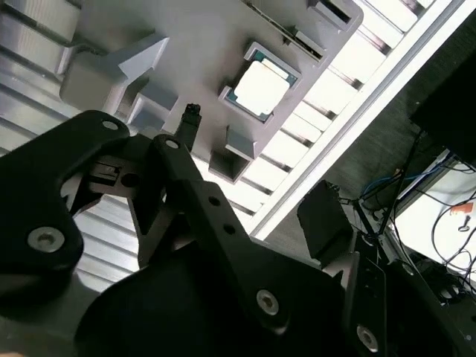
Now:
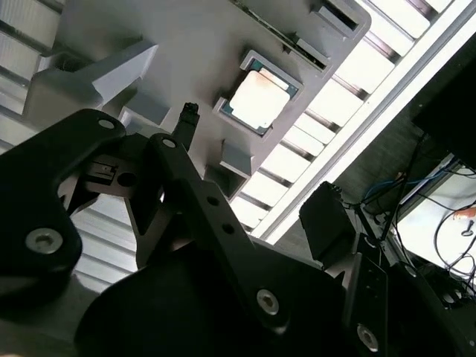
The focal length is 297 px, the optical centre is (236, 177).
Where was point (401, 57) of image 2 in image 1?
[392, 49]
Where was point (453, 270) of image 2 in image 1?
[450, 265]
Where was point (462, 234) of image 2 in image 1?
[459, 230]
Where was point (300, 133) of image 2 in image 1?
[299, 120]
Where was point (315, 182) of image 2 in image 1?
[313, 167]
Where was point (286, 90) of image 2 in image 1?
[286, 79]
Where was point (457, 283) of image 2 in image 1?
[454, 279]
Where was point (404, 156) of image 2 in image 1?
[401, 153]
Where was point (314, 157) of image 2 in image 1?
[312, 143]
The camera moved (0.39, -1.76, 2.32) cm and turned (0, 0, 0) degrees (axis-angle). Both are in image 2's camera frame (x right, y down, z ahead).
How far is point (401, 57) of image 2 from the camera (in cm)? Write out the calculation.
Same point in image 1: (392, 49)
Lens distortion: small
Corrected for the turn = (392, 49) rotated by (0, 0, 0) degrees = (392, 49)
Shift in x = 392 − 401 = -9 px, too small to triangulate
Depth ≈ 25.9 cm
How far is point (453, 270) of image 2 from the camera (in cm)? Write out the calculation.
Same point in image 1: (450, 265)
Lens distortion: small
Corrected for the turn = (450, 265) rotated by (0, 0, 0) degrees = (450, 265)
Shift in y = 265 − 270 = -5 px, too small to triangulate
Depth ≈ 146.2 cm
